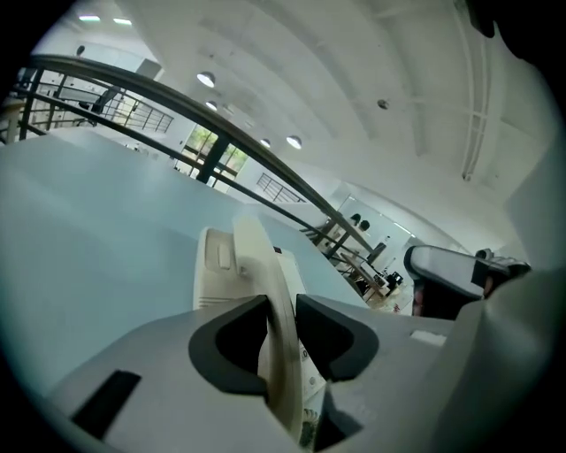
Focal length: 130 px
(1) Where along the depth axis is pixel [184, 206], counting from the camera?
[1] 1.4 m [2] 0.6 m [3] 0.1 m [4] 0.3 m
Solution: 4
(2) How far into the scene is pixel [244, 159], counting from the camera?
[1] 28.3 m [2] 58.5 m [3] 13.7 m [4] 6.6 m
Solution: 4
(3) Looking at this photo, is pixel [344, 155] or pixel [321, 279] farther from where the picture was taken?
[1] pixel [344, 155] [2] pixel [321, 279]
Solution: 1
(4) How far off is pixel [370, 175] from whoever took this picture?
[1] 0.7 m [2] 3.0 m [3] 1.4 m
Solution: 2
(5) What's the z-distance of pixel [226, 110] from the camera?
[1] 2.7 m [2] 4.5 m [3] 12.4 m [4] 7.5 m
Solution: 2
(6) how far is pixel [321, 279] from pixel [226, 110] in real life
[1] 12.9 m [2] 4.0 m [3] 23.3 m [4] 7.2 m
Solution: 4
